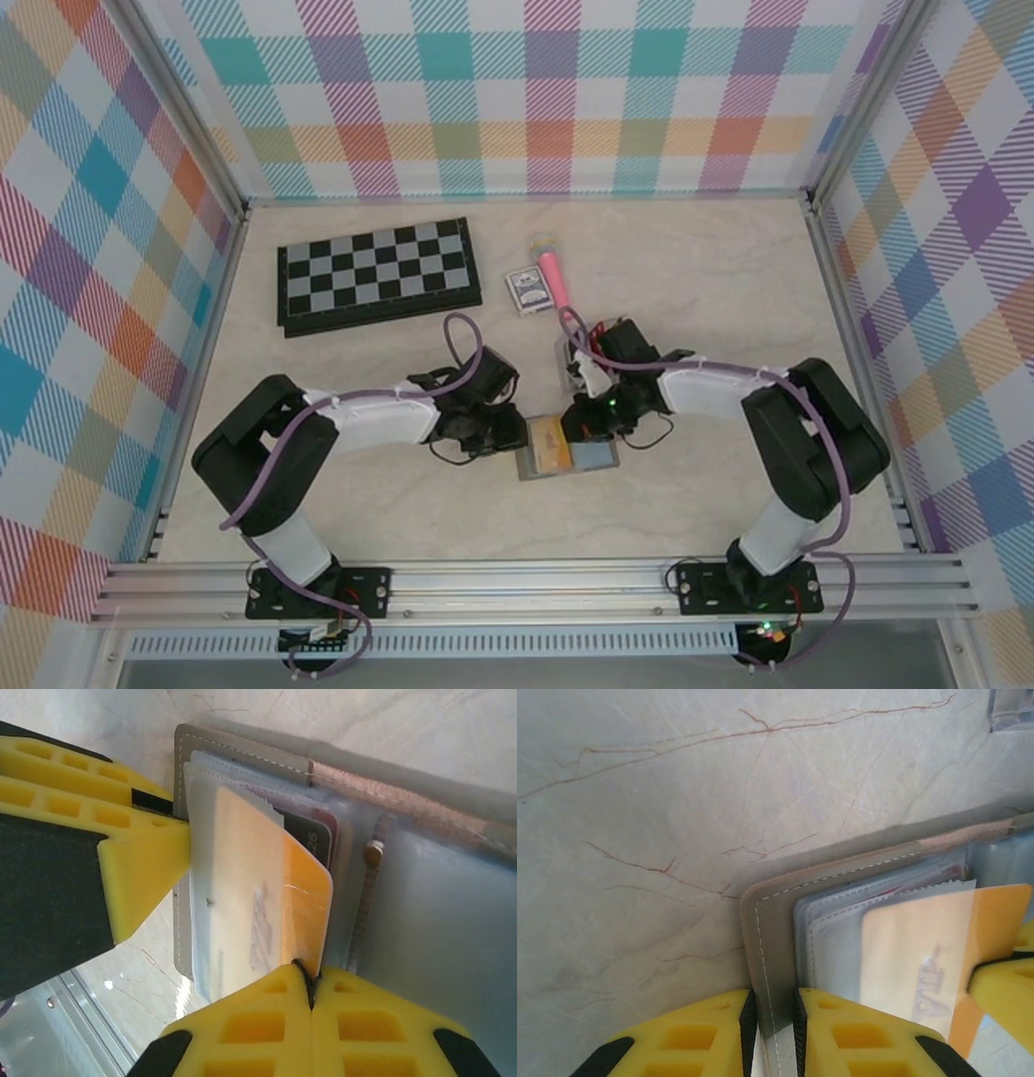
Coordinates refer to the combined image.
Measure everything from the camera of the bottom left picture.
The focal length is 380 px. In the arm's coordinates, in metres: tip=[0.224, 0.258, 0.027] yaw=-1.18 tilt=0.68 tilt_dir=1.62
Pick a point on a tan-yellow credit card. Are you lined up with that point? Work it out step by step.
Tan-yellow credit card: pixel (281, 893)
Where the gripper would land, going straight down: (343, 963)
Gap right in the image ≈ -0.012 m
Gap up in the image ≈ 0.021 m
Image right, in the arm's axes = (cos(yaw), sin(yaw)) = (cos(-1.18), sin(-1.18)) = (0.381, -0.925)
Image up, in the arm's axes = (-sin(yaw), cos(yaw)) = (0.925, 0.381)
Move = gap right · image right + gap up · image up = -0.012 · (0.381, -0.925) + 0.021 · (0.925, 0.381) = (0.015, 0.019) m
Goal = tip + move = (0.224, 0.258) + (0.015, 0.019) = (0.239, 0.277) m
Length of the move = √(0.015² + 0.019²) = 0.024 m
Lined up (within 0.02 m)? 0.024 ≥ 0.02, so no
